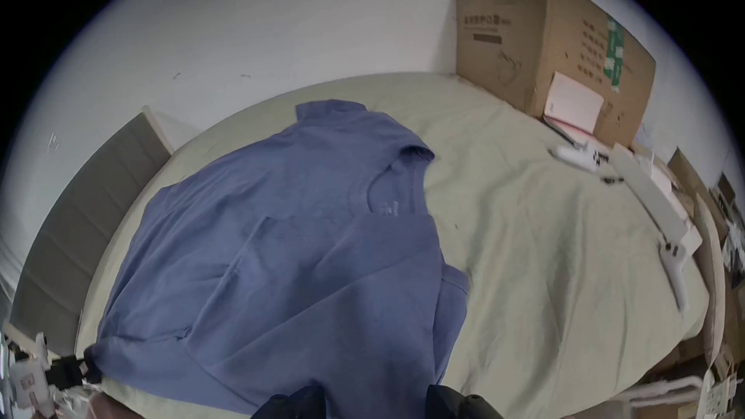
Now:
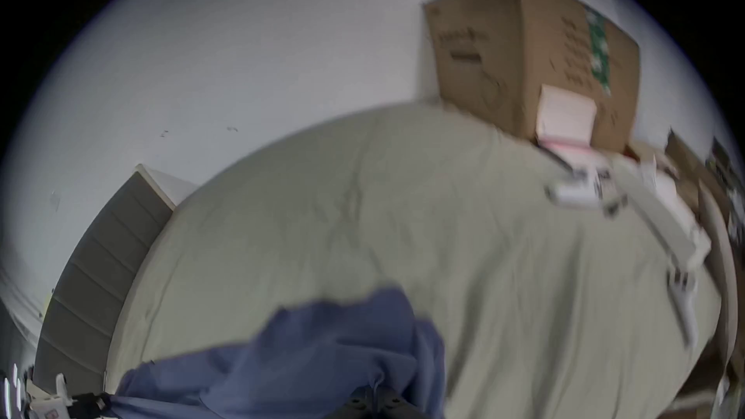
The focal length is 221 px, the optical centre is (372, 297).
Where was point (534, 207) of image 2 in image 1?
[538, 157]
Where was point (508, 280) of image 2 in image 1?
[516, 196]
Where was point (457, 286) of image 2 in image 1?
[469, 192]
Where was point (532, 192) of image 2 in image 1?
[537, 148]
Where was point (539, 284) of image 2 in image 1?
[544, 206]
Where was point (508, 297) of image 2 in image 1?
[517, 208]
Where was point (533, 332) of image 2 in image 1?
[543, 238]
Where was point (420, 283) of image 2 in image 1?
[434, 185]
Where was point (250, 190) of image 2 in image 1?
[260, 125]
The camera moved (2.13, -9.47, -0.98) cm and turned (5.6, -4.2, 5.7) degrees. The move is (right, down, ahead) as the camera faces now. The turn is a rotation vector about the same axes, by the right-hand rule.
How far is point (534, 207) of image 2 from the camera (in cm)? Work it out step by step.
Match in image 1: (538, 157)
Lens distortion: too large to triangulate
Depth ≈ 25.5 cm
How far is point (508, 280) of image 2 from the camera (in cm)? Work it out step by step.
Match in image 1: (516, 196)
Lens distortion: too large to triangulate
Depth ≈ 21.2 cm
